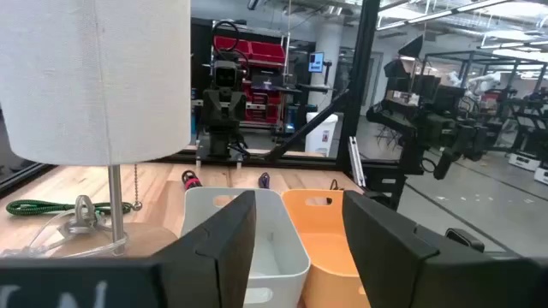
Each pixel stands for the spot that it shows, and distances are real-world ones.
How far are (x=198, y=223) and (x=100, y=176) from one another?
1.088 feet

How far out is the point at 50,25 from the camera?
0.19 meters

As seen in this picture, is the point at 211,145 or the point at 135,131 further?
the point at 211,145

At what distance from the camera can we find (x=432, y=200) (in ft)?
10.00

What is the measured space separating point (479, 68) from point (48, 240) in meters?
5.11

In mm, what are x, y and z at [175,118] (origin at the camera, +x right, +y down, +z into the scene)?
(-95, -36, 261)

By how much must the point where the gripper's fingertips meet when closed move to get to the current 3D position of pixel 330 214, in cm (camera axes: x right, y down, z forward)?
(8.6, 8.2, 37.6)

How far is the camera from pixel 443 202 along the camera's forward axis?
3.03 m

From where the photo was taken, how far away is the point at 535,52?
388.7cm

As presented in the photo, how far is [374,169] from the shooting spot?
907mm

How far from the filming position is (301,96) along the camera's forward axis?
14.201ft

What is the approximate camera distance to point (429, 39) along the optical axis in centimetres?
440.5

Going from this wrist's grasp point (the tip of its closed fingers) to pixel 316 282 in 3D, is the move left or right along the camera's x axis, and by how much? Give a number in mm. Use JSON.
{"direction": "right", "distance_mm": 31}

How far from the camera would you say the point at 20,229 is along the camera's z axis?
1.332 ft

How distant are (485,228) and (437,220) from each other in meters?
0.42

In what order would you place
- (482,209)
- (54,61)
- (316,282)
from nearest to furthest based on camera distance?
(54,61) → (316,282) → (482,209)

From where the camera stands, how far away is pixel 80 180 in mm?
588

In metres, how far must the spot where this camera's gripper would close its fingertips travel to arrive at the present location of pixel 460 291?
0.07

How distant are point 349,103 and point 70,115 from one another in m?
0.75

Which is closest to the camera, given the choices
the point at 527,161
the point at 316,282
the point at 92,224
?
the point at 316,282

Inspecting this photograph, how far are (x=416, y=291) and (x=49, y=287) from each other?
0.219 feet

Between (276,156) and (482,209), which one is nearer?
(276,156)

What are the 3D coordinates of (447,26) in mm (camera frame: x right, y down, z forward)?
(2670, -2028, 4279)

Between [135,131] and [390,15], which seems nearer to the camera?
[135,131]

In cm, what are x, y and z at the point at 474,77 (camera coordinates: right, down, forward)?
(293.2, -117.3, 405.2)

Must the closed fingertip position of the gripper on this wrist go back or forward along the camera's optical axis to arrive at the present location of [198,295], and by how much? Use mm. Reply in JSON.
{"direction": "back", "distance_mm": 61}

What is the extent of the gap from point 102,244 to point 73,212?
0.584ft
